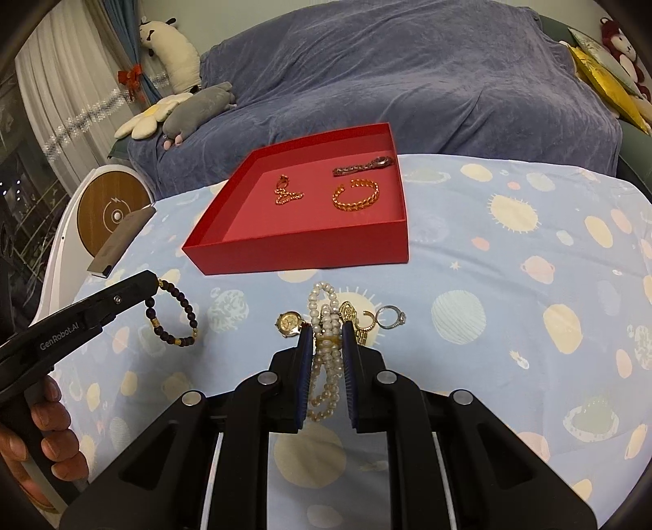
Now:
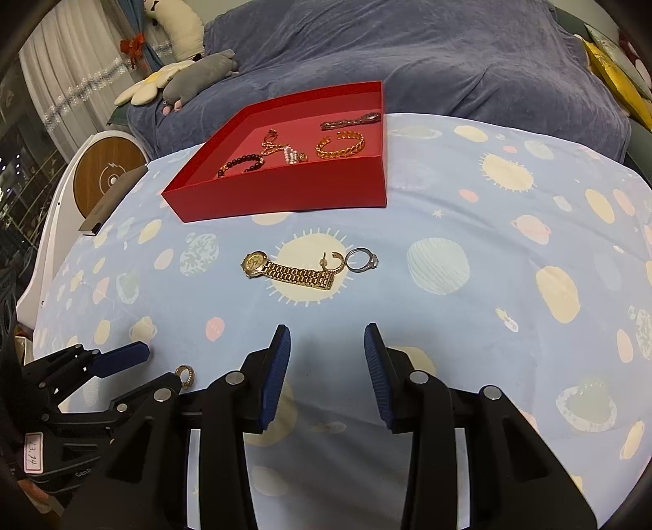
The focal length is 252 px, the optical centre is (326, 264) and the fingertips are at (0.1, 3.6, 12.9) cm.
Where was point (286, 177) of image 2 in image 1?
[310, 237]
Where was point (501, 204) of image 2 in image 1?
[510, 249]
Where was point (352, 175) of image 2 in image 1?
[376, 234]
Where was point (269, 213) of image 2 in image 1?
[295, 270]
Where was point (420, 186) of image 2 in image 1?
[436, 239]
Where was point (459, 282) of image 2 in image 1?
[477, 331]
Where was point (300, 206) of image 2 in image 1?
[326, 263]
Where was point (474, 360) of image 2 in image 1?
[492, 397]
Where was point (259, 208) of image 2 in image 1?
[284, 265]
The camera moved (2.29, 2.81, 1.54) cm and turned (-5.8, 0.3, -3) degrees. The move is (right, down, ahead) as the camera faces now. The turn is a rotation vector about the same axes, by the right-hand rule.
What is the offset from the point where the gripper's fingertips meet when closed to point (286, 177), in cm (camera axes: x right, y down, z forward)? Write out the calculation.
In image 1: (310, 237)
Lens distortion: too large to triangulate
Estimated depth ≈ 19.5 cm
Right of the camera ≈ -3.2 cm
Down from the camera ≈ -7.1 cm
Offset = (right, down, depth) - fingertips = (-3.2, -7.1, 19.5) - (0.1, 3.6, 12.9) = (-3.3, -10.7, 6.6) cm
Would closing now pinch that exact spot? no
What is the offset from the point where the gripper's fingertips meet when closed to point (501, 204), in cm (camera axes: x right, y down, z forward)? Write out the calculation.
In image 1: (510, 249)
Lens distortion: too large to triangulate
Estimated depth ≈ 18.2 cm
Right of the camera ≈ 15.9 cm
Down from the camera ≈ -5.4 cm
Offset = (right, down, depth) - fingertips = (15.9, -5.4, 18.2) - (0.1, 3.6, 12.9) = (15.8, -9.0, 5.3) cm
Would closing now pinch that exact spot? no
